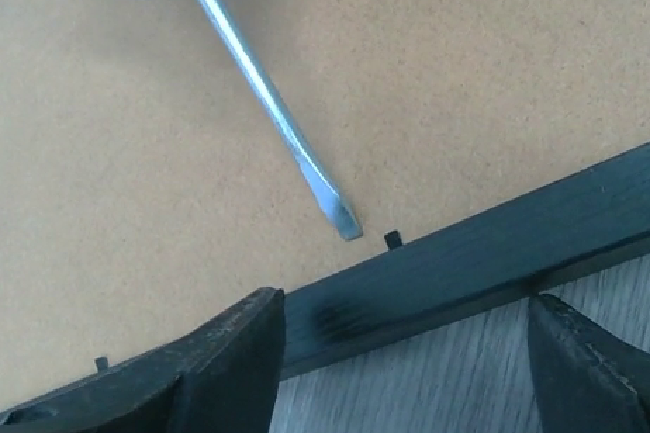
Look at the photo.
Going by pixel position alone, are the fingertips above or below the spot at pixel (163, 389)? Above.
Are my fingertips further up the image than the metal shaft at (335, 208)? No.
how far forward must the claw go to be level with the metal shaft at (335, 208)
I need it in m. ~0.026 meters.
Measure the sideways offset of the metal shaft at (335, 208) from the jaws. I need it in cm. Left 1.9 centimeters.
